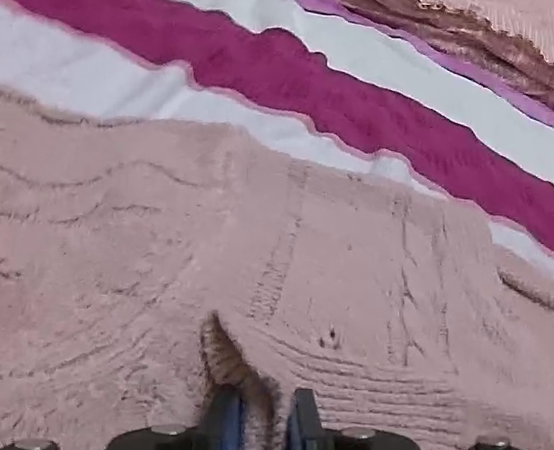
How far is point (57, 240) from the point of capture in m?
0.175

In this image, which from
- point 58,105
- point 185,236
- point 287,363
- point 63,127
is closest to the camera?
point 287,363

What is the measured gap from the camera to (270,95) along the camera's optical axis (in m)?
0.383

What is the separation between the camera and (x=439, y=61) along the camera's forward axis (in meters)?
0.790

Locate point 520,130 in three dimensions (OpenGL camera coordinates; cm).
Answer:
(28.0, 11.1, -66.9)

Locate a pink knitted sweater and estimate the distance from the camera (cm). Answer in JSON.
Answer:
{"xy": [22, 271], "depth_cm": 15.8}

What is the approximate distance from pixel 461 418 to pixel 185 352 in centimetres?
8.4

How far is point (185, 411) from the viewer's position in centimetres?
14.9

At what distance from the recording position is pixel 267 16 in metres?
0.584

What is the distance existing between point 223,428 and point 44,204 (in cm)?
10.7

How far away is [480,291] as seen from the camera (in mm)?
261

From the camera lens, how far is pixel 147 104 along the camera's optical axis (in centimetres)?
29.4

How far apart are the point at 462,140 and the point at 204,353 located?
384mm

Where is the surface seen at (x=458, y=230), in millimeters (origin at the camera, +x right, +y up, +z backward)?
(89, -2, -293)

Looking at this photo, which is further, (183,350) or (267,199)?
(267,199)

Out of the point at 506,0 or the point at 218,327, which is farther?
the point at 506,0

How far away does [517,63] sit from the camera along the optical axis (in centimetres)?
90.6

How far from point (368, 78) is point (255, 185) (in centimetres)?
33.0
